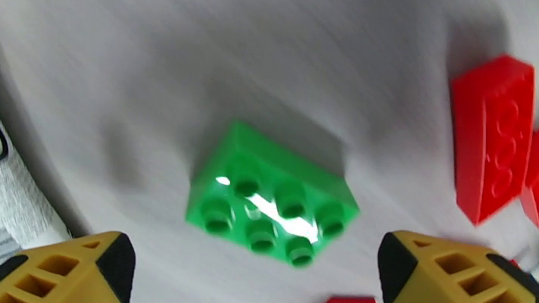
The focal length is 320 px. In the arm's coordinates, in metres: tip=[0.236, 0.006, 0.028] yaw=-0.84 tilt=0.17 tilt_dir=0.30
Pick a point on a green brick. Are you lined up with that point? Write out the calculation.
Green brick: pixel (260, 198)
Where the gripper would land: (252, 251)
Offset right in the picture ~ 0.002 m
Offset up in the picture ~ 0.021 m
Picture right, in the arm's axes = (cos(yaw), sin(yaw)) = (cos(-0.84), sin(-0.84)) = (0.667, -0.745)
Picture up, in the arm's axes = (-sin(yaw), cos(yaw)) = (0.745, 0.667)
Move = offset right * picture right + offset up * picture up = 0.002 * (0.667, -0.745) + 0.021 * (0.745, 0.667) = (0.017, 0.013) m
New position = tip + move = (0.236, 0.006) + (0.017, 0.013) = (0.253, 0.019) m
Length of the move = sqrt(0.017**2 + 0.013**2) = 0.021 m
Lined up (within 0.02 m)? 0.021 >= 0.02, so no
